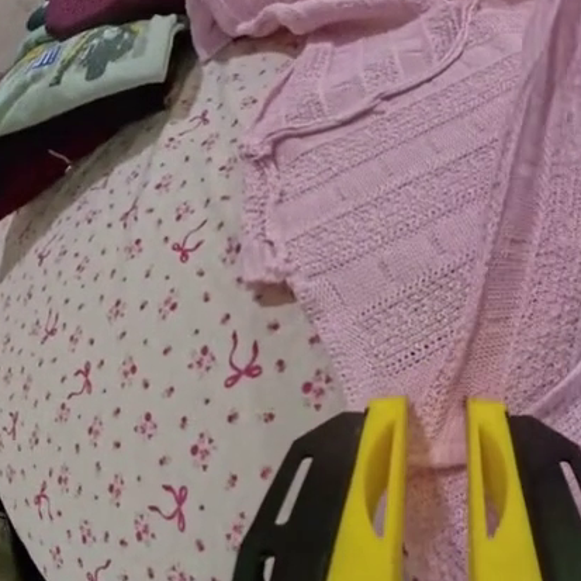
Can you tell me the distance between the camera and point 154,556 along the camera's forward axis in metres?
0.224

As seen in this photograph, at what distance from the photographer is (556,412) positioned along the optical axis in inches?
5.87

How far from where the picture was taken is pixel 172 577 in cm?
21.2

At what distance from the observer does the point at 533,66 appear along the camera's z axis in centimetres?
25.8

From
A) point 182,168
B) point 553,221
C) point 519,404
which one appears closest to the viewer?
point 519,404

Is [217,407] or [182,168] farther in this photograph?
[182,168]

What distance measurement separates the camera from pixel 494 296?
19.3cm

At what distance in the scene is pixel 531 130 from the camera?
232 millimetres

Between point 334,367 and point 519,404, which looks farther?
point 334,367

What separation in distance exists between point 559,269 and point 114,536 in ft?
1.101

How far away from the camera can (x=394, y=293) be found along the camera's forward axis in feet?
0.724

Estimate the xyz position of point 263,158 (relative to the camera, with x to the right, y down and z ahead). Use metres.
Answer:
(-0.024, -0.099, 0.306)

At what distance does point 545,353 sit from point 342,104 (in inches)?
9.49

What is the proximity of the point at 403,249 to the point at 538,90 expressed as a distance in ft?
0.555

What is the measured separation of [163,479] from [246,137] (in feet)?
0.831

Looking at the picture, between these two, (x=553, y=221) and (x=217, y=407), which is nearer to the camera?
(x=553, y=221)

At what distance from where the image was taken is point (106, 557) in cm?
24.2

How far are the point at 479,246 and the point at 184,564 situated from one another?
26.2 cm

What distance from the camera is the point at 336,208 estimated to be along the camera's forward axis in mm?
262

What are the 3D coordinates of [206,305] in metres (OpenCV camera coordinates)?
(-0.058, 0.009, 0.282)

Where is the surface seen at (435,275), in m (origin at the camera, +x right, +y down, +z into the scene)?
(0.079, -0.011, 0.214)

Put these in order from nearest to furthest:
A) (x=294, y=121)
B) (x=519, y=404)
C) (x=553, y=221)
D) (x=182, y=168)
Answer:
(x=519, y=404), (x=553, y=221), (x=294, y=121), (x=182, y=168)

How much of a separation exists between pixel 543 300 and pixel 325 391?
128mm
